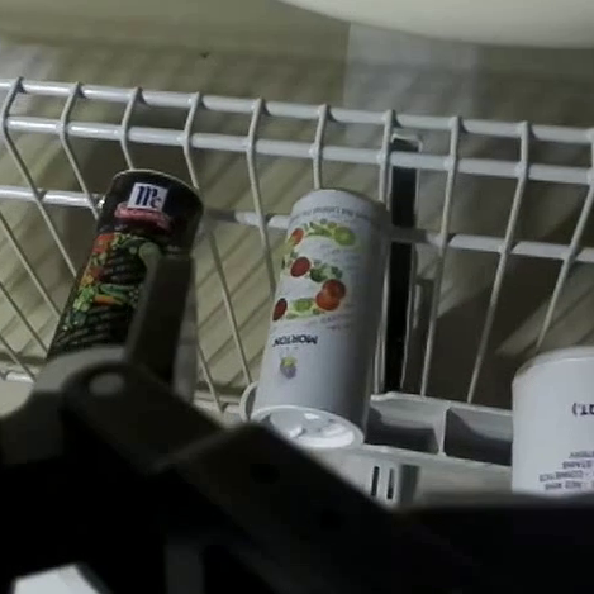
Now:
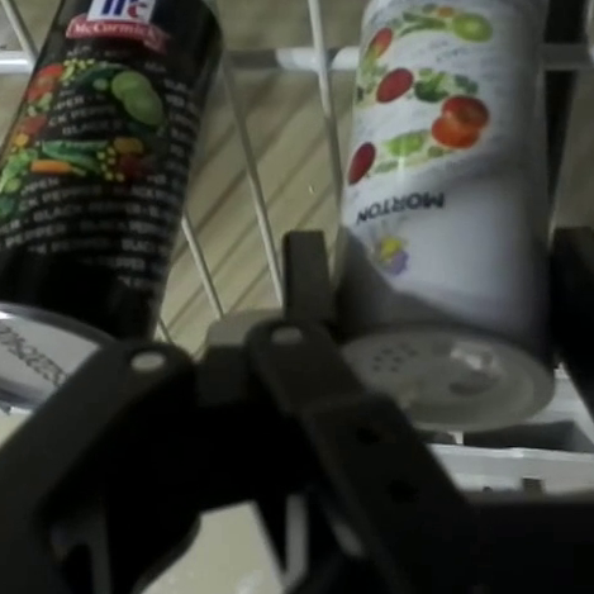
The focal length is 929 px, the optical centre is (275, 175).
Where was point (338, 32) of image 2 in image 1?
[271, 205]
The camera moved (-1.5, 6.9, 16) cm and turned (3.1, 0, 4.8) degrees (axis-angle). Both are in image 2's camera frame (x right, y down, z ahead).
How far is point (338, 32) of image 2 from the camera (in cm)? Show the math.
Same point in image 1: (271, 205)
Lens distortion: small
Without the rotation = (271, 205) rotated by (-3.1, 0, -4.8) degrees = (276, 256)
Shift in y = 256 − 32 = 224 px
Pixels from centre = 256 − 175 = 81 px
Depth = (focal length × move down − pixels from centre × move ahead) ÷ shift = (929 × 6.9 − 81 × 16) ÷ 224 = (6410.1 − 1296) ÷ 224 = 5114.1 ÷ 224 = 22.8 cm
